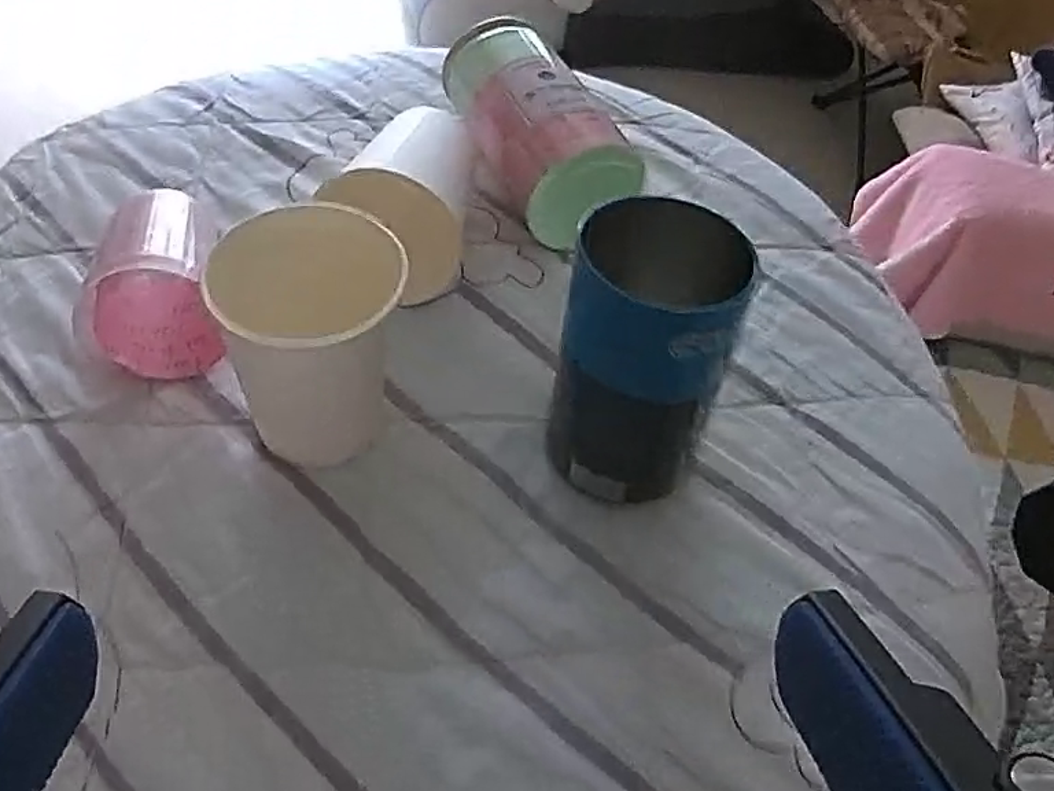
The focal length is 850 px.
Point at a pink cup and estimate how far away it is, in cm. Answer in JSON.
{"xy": [148, 286], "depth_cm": 33.6}
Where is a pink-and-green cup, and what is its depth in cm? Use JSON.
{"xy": [542, 135], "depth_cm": 40.4}
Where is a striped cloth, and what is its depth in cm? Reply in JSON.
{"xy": [395, 691], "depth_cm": 28.4}
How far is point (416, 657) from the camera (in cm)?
29.3
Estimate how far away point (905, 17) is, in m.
1.463
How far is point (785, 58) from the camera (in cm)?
193.8
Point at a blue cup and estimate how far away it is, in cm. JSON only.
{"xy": [649, 354], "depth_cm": 27.6}
